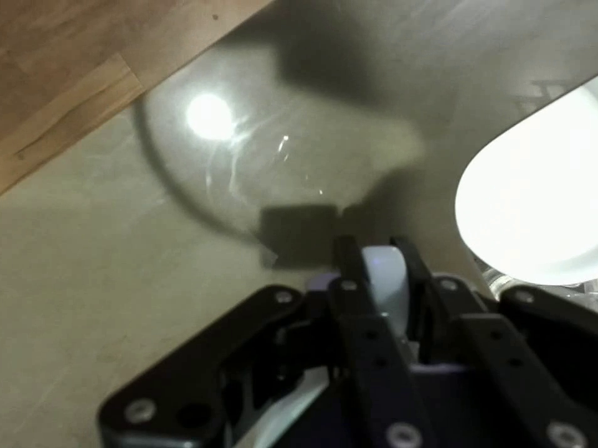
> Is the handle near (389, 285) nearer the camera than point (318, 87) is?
yes
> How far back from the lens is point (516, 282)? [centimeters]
39.6 cm
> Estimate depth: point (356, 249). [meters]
0.154 m
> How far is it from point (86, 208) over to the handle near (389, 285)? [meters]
0.135 m
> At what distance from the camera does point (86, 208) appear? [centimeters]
19.8 cm
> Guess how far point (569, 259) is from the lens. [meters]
0.338 m
